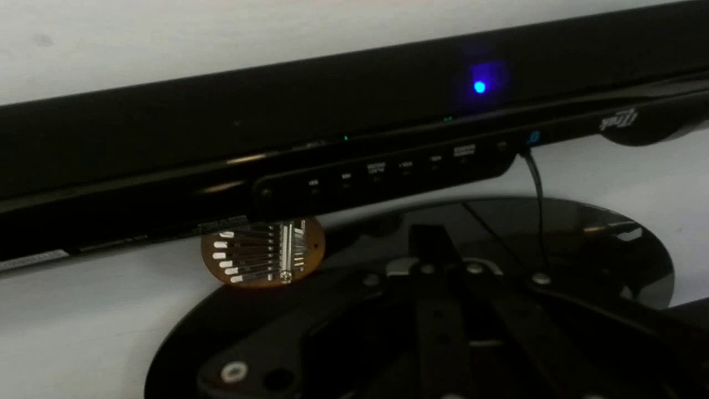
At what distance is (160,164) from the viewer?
5.78 inches

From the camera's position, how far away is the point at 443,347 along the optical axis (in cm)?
8.6

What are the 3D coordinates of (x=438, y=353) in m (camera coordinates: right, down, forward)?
(0.017, 0.031, 0.083)

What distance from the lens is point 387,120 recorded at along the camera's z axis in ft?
0.523

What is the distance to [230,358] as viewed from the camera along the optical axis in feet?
0.292

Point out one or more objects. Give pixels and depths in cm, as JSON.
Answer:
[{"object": "speaker", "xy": [344, 113], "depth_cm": 16.0}, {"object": "button", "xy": [377, 178], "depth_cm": 16.4}]

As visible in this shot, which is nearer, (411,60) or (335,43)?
(411,60)

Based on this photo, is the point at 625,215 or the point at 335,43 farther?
the point at 625,215

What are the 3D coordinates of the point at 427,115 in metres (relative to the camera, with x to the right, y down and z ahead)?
(0.028, -0.034, 0.161)

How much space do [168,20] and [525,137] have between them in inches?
7.18

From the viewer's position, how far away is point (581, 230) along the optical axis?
290 millimetres

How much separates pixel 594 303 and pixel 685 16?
0.177 m

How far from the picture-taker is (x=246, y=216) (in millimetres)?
161

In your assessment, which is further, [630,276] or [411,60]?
[630,276]

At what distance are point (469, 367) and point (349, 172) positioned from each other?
9.4 cm

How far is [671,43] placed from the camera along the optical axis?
0.616ft

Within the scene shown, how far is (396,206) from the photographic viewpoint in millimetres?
263

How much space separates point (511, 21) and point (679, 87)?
97mm
